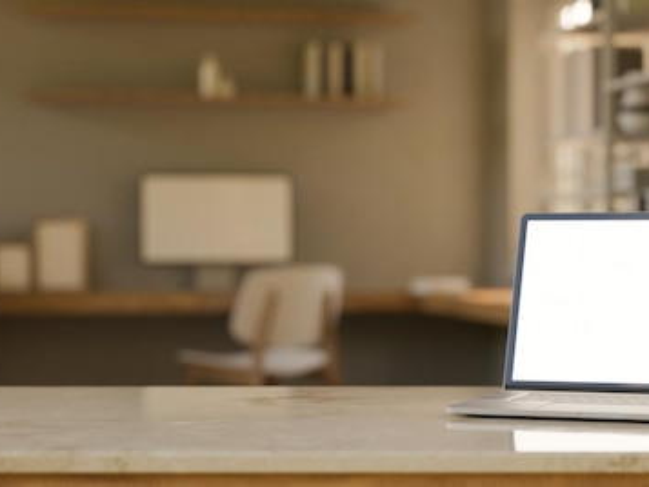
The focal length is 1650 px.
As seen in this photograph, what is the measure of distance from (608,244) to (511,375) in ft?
0.66

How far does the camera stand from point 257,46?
6.83 meters

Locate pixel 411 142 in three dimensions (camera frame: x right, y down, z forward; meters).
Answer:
(0.37, -0.43, 6.94)

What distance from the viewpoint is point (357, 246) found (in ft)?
22.8

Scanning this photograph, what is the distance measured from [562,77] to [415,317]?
5.22 ft

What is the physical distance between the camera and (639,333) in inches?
76.4

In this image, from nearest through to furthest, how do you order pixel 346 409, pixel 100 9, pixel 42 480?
1. pixel 42 480
2. pixel 346 409
3. pixel 100 9

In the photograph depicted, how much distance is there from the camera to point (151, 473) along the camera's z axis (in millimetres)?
1556

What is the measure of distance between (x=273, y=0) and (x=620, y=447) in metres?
5.43

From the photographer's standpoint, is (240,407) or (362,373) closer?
(240,407)

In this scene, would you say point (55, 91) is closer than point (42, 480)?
No

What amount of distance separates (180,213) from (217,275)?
296mm

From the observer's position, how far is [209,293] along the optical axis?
6.30 metres

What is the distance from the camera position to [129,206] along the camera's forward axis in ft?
22.4

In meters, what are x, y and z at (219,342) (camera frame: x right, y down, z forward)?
(-0.44, 0.41, 6.87)

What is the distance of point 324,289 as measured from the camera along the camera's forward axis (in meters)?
5.85

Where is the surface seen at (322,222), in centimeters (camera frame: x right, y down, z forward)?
(-1, -9, 692)

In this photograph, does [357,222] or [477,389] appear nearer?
[477,389]

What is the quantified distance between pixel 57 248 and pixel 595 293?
15.7ft

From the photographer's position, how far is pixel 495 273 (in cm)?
673

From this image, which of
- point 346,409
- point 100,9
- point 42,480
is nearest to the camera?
point 42,480

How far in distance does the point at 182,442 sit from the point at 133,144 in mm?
5249

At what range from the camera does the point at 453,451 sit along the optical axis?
5.07 feet
